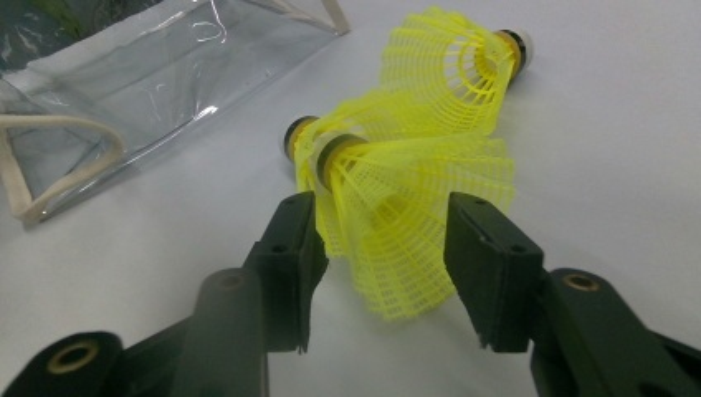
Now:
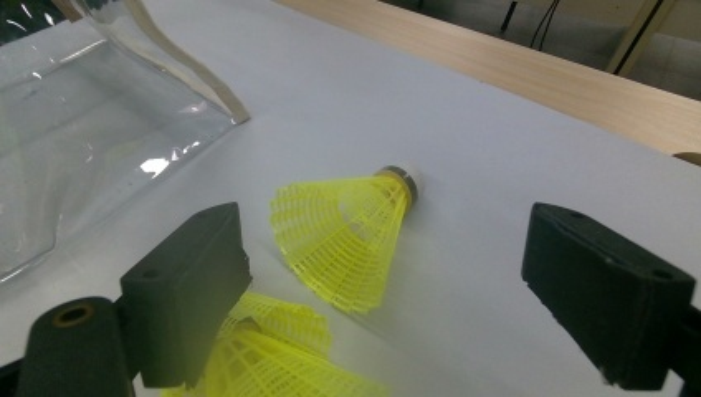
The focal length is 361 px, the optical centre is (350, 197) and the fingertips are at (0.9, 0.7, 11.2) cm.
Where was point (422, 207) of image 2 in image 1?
[528, 79]
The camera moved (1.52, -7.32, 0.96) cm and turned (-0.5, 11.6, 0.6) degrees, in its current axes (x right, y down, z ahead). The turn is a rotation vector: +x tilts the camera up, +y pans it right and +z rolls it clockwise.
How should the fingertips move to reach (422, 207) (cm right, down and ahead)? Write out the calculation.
Match in image 1: (528, 79)
Lens distortion: small
Corrected for the turn = (528, 79) rotated by (0.5, -11.6, -0.6) degrees = (444, 83)
Disparity in y = 83 - 207 = -124 px
Pixels from centre = 83 - 197 = -114 px
Depth = (focal length * move down - pixels from centre * move ahead) / disparity = (361 * (-7.32) - (-114) * 0.96) / (-124) = (-2642.52 - (-109.44)) / (-124) = -2533.08 / (-124) = 20.4 cm
Right of the camera = (x - centre x) * depth / focal length = (422 - 350) * 20.4 / 361 = 4.1 cm
Down from the camera = (y - centre y) * depth / focal length = (207 - 197) * 20.4 / 361 = 0.6 cm
Offset = (right, down, depth) - fingertips = (4.1, 0.6, 20.4) - (0.9, 0.7, 11.2) = (3.2, -0.1, 9.2) cm
Between the fingers? no
